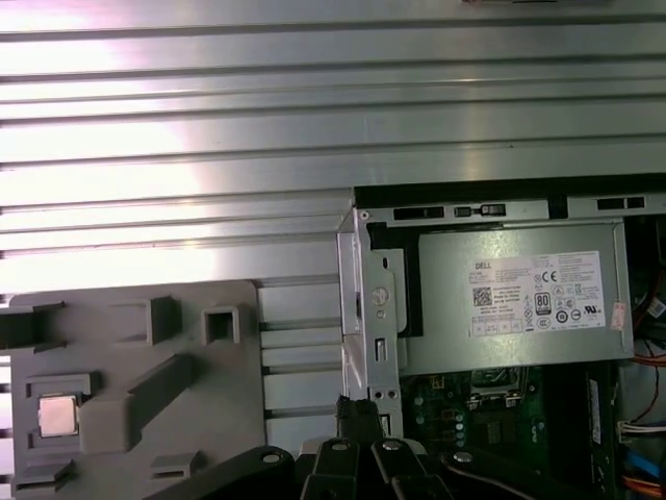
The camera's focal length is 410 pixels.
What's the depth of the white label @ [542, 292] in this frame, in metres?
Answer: About 0.227 metres.
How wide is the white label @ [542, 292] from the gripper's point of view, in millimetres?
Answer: About 41 millimetres.
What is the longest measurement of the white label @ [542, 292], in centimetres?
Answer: About 7.6 centimetres.
